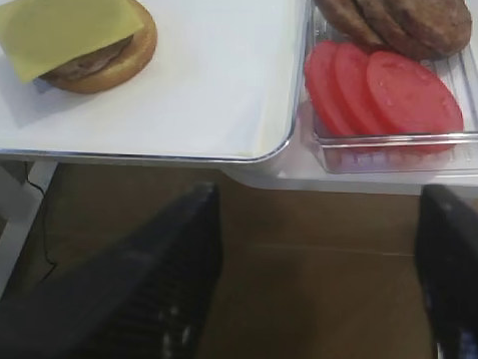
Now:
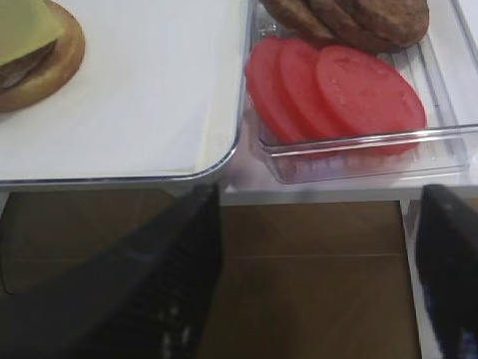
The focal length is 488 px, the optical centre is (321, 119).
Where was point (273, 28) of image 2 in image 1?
[323, 29]
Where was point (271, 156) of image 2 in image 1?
[322, 147]
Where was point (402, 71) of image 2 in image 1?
[443, 78]
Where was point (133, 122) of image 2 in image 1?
[199, 110]
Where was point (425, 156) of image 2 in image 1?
[460, 157]
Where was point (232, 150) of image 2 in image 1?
[288, 140]
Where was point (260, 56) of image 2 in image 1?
[317, 58]
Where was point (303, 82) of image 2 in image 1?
[354, 83]
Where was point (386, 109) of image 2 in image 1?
[427, 112]
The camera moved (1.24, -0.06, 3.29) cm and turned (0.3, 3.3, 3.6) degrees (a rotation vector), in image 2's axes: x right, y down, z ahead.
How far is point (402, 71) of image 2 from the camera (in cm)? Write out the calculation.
Same point in image 1: (443, 78)
Lens distortion: small
Without the rotation = (443, 78) rotated by (-0.3, -3.3, -3.6) degrees = (411, 74)
Parallax in x = 411 − 402 = 9 px, too small to triangulate
Estimated depth ≈ 34.7 cm
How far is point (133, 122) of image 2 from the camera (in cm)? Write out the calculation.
Same point in image 1: (199, 110)
Lens distortion: small
Without the rotation = (199, 110) rotated by (-0.3, -3.3, -3.6) degrees = (168, 121)
Parallax in x = 168 − 133 = 35 px
Pixels from centre = 168 − 321 = -153 px
Depth = (focal length × move right − pixels from centre × move ahead) / parallax = (488 × 1.24 − (-153) × 3.29) / 35 = (605.12 − (-503.37)) / 35 = 1108.49 / 35 = 31.7 cm
